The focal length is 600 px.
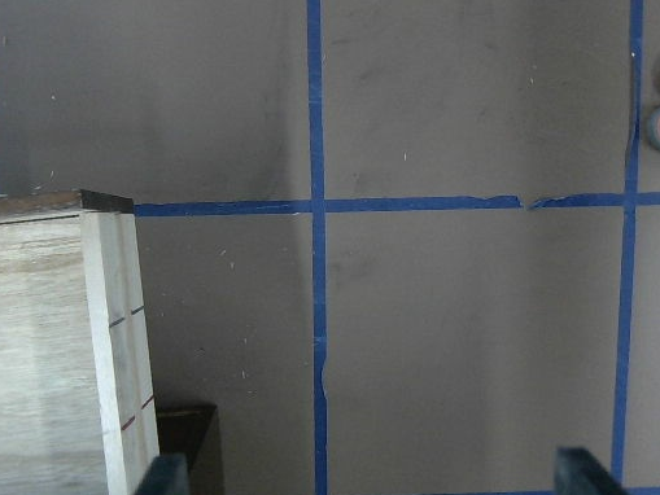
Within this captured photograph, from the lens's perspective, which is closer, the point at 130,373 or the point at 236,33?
the point at 130,373

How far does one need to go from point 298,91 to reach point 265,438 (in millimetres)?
269

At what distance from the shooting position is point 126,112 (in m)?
0.44

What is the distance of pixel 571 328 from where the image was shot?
18.54 inches

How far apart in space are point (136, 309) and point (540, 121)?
31.5 cm

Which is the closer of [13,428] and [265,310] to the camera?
[13,428]

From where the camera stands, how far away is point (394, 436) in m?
0.48

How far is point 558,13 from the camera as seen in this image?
0.44m

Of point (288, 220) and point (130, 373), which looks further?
point (288, 220)

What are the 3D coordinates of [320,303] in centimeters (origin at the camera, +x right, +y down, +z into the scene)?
(-0.7, 4.3, 46.2)

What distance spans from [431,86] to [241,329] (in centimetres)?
23.2

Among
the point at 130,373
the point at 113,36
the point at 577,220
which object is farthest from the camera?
the point at 577,220

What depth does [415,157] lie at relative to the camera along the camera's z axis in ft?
1.48

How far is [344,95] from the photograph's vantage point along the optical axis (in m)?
0.44

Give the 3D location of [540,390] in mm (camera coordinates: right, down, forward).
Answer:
(165, 113, 476)

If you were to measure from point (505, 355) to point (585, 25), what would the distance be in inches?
10.00

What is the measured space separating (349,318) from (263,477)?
0.15m

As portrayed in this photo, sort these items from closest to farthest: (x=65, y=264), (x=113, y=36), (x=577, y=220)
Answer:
1. (x=65, y=264)
2. (x=113, y=36)
3. (x=577, y=220)

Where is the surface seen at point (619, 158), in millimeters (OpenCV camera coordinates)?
(217, -67, 455)

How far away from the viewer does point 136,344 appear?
0.33 m

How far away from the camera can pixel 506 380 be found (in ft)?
1.56

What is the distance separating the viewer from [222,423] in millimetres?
472
